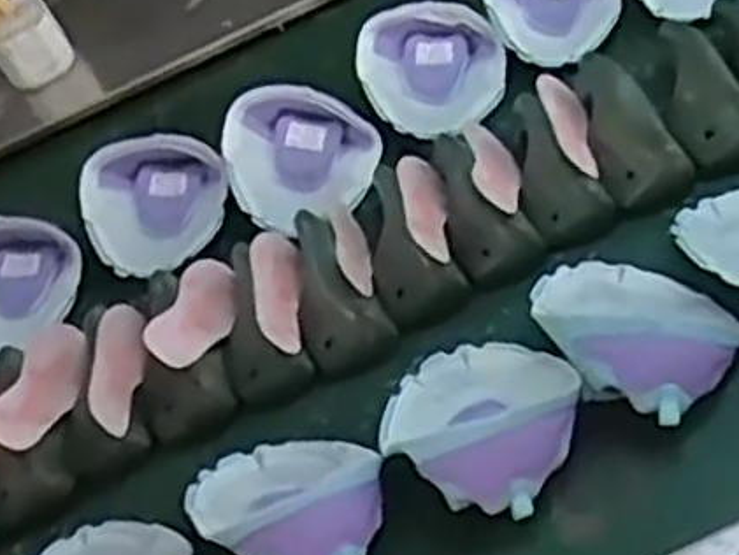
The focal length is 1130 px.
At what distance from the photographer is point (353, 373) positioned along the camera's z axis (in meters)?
0.91

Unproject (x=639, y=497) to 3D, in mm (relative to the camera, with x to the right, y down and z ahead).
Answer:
(184, 150, 754)

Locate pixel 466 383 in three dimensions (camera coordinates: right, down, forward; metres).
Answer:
(0.072, 0.079, 0.836)

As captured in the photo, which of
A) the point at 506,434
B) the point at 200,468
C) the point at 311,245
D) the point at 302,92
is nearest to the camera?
the point at 506,434

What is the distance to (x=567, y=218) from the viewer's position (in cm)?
91.9

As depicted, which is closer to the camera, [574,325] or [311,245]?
[574,325]

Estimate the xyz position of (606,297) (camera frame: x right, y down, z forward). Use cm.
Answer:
(18.3, 1.6, 86.3)

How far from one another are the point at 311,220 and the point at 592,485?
350mm

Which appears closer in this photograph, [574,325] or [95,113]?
[574,325]

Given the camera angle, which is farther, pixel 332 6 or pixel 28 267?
pixel 332 6

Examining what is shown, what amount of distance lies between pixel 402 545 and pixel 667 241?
318 mm

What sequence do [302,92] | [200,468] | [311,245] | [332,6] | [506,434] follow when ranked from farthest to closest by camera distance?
[332,6] > [302,92] > [311,245] > [200,468] > [506,434]

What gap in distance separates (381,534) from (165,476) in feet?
0.61

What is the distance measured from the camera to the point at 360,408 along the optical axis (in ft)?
2.88

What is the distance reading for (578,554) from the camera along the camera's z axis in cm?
71.2

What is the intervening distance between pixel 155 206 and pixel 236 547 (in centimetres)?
45.0

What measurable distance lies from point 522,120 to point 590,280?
0.19m

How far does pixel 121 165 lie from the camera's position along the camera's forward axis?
1.12 meters

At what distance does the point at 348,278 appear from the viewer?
917 millimetres

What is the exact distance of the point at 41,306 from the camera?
1.08m

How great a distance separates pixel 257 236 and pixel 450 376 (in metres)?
0.24

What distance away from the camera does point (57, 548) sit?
2.854ft

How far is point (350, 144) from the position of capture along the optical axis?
1.09 metres
